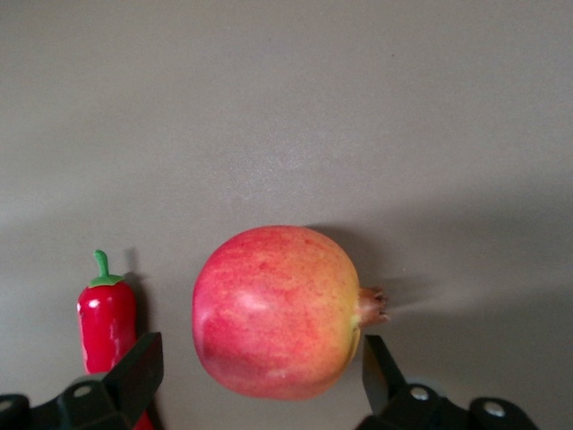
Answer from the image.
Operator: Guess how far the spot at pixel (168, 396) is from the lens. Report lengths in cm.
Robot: Approximately 22.8 centimetres
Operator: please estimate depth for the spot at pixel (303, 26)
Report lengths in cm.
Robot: Approximately 19.1 centimetres
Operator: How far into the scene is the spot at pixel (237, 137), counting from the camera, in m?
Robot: Approximately 0.205 metres
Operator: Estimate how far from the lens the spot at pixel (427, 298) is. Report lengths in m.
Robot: Approximately 0.181 metres
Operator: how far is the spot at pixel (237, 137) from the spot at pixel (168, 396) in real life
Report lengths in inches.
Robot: Approximately 6.9 inches
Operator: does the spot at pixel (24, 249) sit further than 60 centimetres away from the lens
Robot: No
